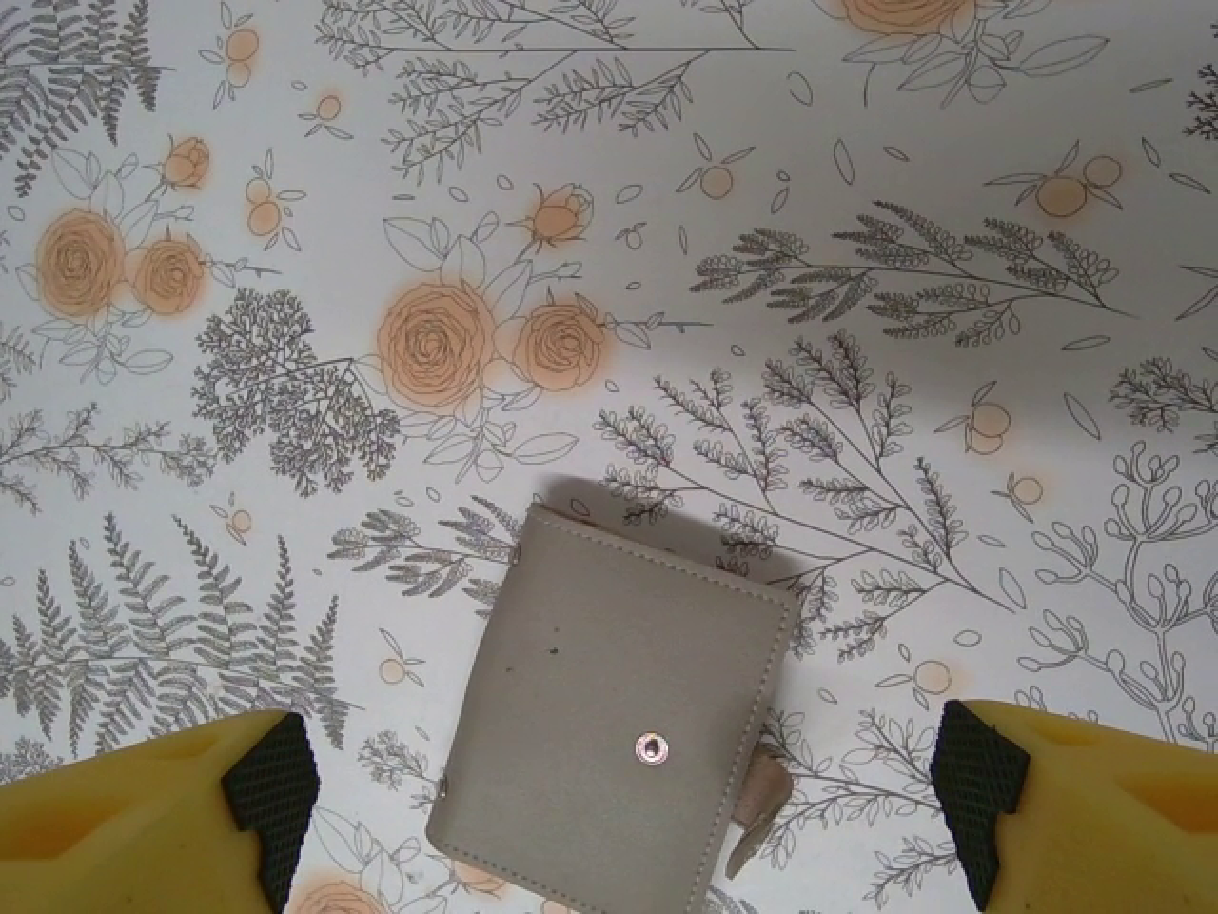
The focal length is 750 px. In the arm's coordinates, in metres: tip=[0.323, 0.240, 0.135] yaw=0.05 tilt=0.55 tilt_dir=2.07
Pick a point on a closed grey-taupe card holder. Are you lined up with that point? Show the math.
Closed grey-taupe card holder: at (613, 711)
Going straight down, the gripper lands at: (723, 610)
Offset right in the picture ≈ -0.030 m
Offset up in the picture ≈ -0.028 m
Picture right, in the arm's axes = (cos(yaw), sin(yaw)) = (cos(0.05), sin(0.05)) = (0.999, 0.050)
Picture up, in the arm's axes = (-sin(yaw), cos(yaw)) = (-0.050, 0.999)
Move = offset right × picture right + offset up × picture up = -0.030 × (0.999, 0.050) + (-0.028) × (-0.050, 0.999) = (-0.029, -0.029) m
Target = tip + move = (0.323, 0.240) + (-0.029, -0.029) = (0.294, 0.211) m
Length of the move = √((-0.029)² + (-0.029)²) = 0.041 m
Lined up (within 0.02 m)? 0.041 ≥ 0.02, so no
